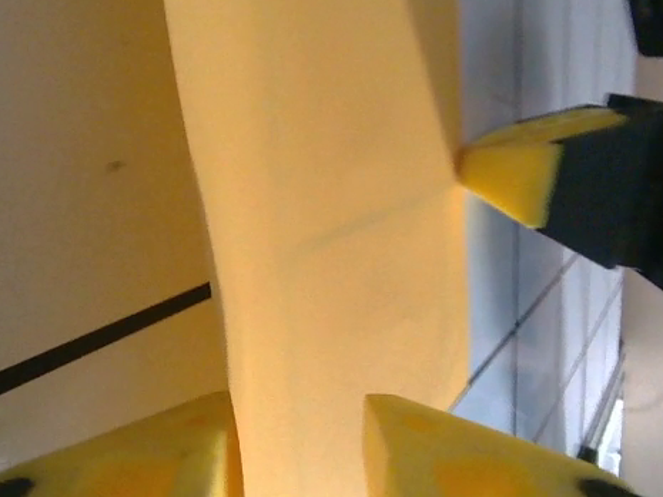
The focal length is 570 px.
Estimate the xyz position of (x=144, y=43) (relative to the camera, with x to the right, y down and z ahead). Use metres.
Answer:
(-0.036, -0.040, 0.104)

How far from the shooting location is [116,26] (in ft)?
0.324

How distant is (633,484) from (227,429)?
865 millimetres

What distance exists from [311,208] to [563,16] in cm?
28.1

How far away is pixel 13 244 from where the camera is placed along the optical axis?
8.8cm

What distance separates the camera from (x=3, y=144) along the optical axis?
0.085m

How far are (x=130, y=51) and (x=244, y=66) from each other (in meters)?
0.032

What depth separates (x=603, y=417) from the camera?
64.2 cm

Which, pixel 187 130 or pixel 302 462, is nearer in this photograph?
pixel 187 130

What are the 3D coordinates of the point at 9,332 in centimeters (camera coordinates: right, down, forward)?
(-5.3, 1.4, 9.0)

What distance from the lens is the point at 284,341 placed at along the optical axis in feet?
0.500

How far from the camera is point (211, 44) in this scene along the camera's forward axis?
0.118 meters

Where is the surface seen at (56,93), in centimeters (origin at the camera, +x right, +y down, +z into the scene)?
(-4.7, -2.6, 9.1)

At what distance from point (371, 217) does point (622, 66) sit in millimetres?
473

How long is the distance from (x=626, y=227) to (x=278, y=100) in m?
0.149

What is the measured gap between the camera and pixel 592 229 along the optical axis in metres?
0.218

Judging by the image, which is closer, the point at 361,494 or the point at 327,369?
the point at 327,369

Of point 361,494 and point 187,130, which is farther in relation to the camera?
point 361,494

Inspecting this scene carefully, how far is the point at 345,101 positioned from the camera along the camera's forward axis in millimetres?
163

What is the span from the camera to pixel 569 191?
0.700ft

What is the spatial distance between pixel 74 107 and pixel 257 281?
0.203ft

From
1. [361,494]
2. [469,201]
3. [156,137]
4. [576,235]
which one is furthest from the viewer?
[469,201]

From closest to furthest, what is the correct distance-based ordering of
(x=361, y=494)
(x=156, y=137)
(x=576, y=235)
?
(x=156, y=137), (x=361, y=494), (x=576, y=235)
